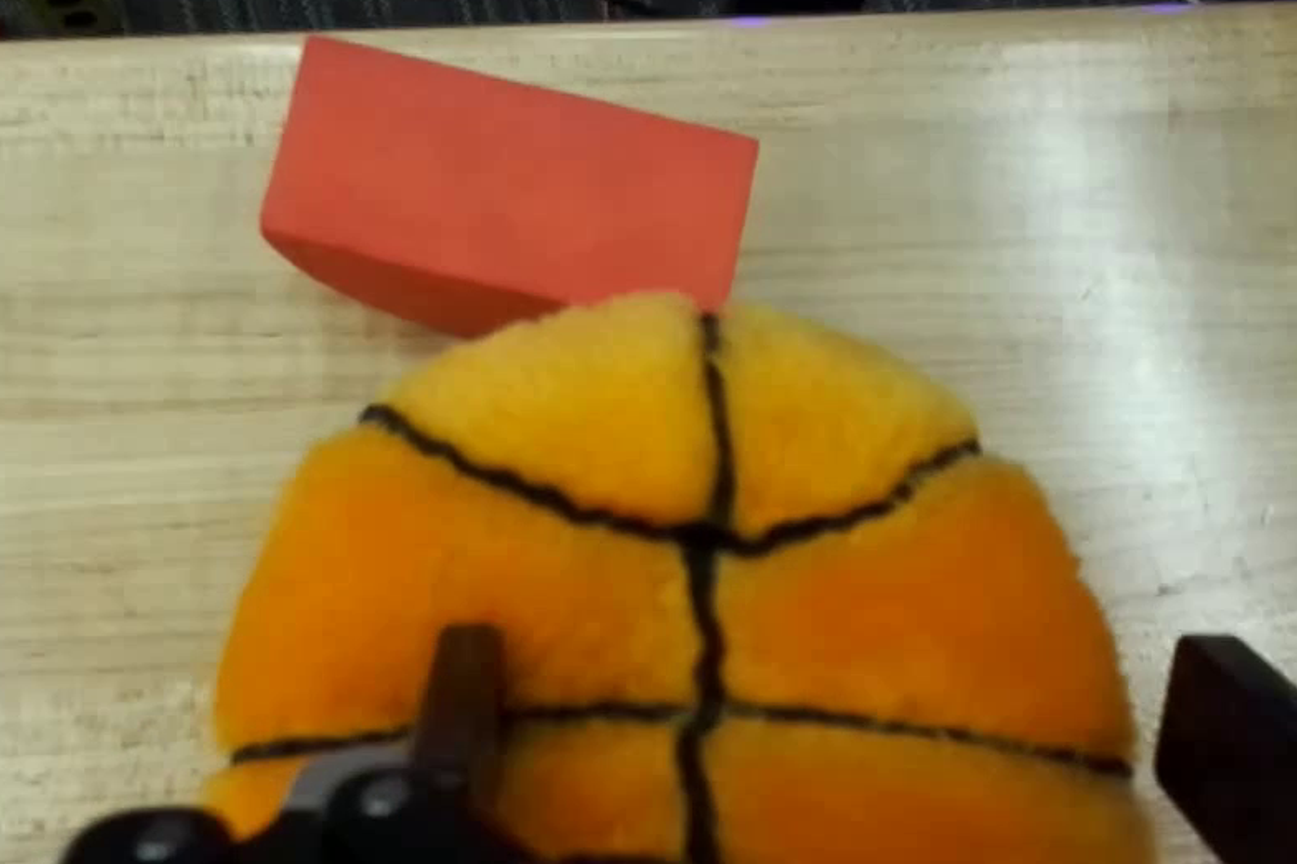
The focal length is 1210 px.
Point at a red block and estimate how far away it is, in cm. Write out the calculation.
Location: (514, 182)
Edges: (277, 158), (735, 267)
Size in the image = √((735 − 277)² + (267 − 158)²) = 471 px
True size ≈ 8.0 cm
Depth = focal length × true size / size in the image = 1210 × 8.0 / 471 = 20.6 cm
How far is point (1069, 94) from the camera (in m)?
0.256
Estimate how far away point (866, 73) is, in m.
0.254
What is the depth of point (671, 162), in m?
0.209
